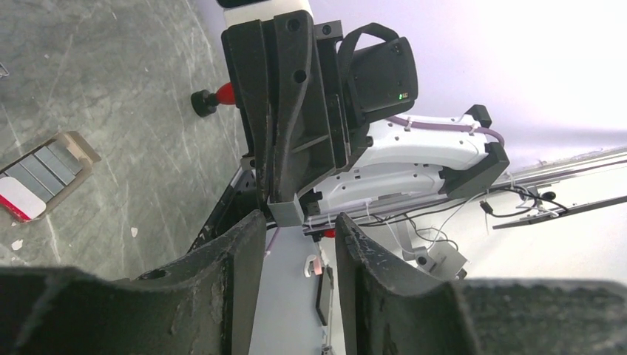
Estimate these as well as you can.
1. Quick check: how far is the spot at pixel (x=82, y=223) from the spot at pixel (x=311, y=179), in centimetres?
22.6 cm
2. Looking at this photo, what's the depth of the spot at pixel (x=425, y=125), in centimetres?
Roughly 38.3 cm from the viewpoint.
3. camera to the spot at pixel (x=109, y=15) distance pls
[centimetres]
The spot at pixel (x=109, y=15) sits about 37.7 cm away.
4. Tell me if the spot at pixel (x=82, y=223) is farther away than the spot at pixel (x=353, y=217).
no
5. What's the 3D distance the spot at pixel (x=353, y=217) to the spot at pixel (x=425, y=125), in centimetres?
50.5 cm
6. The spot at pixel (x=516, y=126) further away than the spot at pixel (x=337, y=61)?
yes
